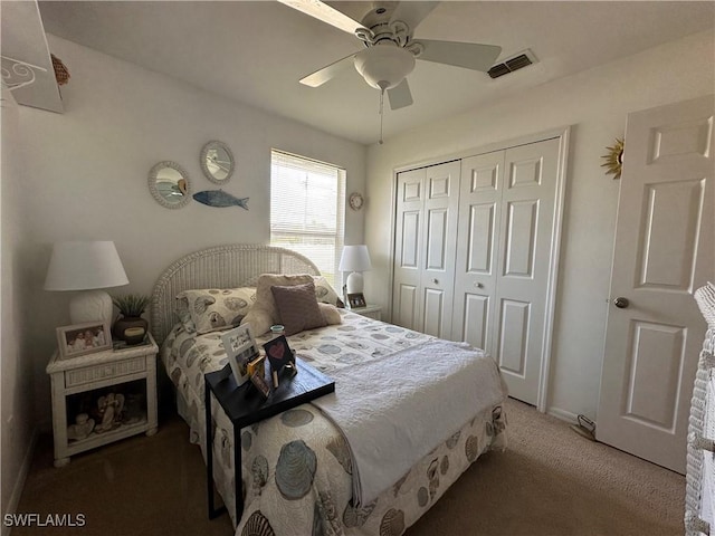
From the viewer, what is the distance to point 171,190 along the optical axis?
7.55 ft

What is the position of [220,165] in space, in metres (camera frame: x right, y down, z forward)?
(-1.19, -0.89, 2.53)

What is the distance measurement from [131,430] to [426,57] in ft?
9.11

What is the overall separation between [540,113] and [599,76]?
376mm

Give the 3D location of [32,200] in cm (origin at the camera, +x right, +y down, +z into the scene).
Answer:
(-202, -42, 181)

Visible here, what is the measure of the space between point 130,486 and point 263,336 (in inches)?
38.6

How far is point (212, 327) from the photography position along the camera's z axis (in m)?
2.02

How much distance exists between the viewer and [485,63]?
1.46m

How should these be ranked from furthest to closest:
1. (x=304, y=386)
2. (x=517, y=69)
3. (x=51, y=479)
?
(x=517, y=69), (x=51, y=479), (x=304, y=386)

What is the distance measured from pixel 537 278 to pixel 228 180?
275 cm

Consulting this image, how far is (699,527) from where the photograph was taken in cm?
69

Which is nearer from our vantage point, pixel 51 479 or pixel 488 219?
pixel 51 479

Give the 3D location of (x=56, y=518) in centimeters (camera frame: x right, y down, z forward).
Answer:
(-137, 114, 133)

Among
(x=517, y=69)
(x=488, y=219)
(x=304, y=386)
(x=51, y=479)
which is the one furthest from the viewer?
(x=488, y=219)

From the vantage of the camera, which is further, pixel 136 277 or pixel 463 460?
pixel 136 277

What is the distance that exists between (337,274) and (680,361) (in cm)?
285

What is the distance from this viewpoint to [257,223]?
110 inches

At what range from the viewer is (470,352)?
5.67ft

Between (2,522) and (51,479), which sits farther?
(51,479)

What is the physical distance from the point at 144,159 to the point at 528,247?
3073mm

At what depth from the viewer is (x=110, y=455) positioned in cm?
172

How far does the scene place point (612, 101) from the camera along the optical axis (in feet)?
6.43

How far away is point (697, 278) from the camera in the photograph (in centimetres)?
163
